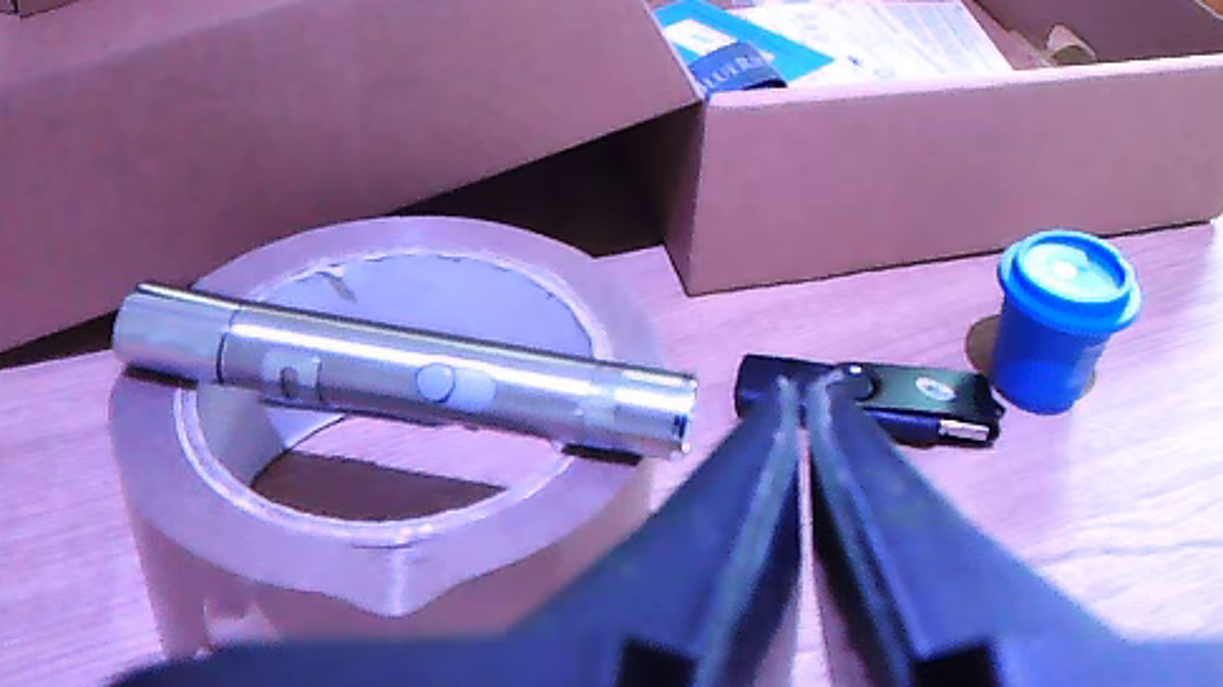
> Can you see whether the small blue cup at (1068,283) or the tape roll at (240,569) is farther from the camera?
The small blue cup.
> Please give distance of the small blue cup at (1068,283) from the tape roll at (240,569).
20cm.
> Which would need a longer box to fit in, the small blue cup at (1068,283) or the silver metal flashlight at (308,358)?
The silver metal flashlight.
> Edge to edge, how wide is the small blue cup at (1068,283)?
3cm.
